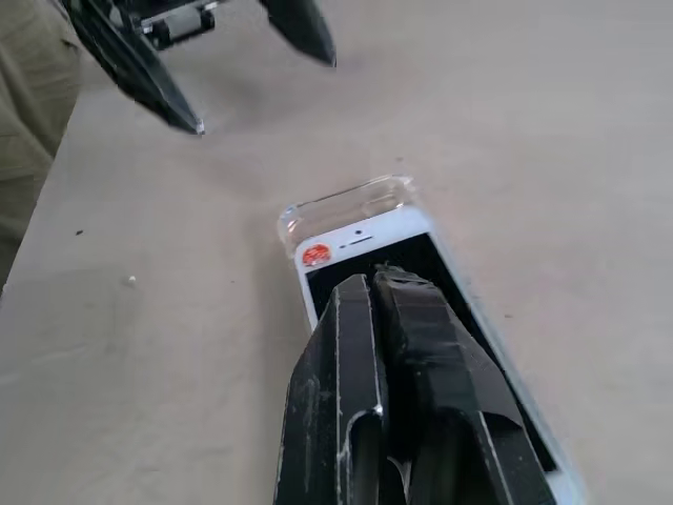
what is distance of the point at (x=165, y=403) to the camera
From the viewpoint of this photo, the point at (x=165, y=403) is 15.2 cm away.
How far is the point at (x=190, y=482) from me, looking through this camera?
In this image, the depth of the point at (x=190, y=482) is roughly 13.5 cm.
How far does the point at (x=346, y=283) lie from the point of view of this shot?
The range from the camera to the point at (x=346, y=283) is 8.1 cm.
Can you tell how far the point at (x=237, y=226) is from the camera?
As far as I can tell, the point at (x=237, y=226) is 19.2 cm from the camera.
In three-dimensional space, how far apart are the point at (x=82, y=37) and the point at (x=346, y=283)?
A straight line from the point at (x=82, y=37) to the point at (x=346, y=283) would be 17.3 cm long.
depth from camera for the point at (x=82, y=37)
The distance from the camera to the point at (x=82, y=37) is 17.4 cm.
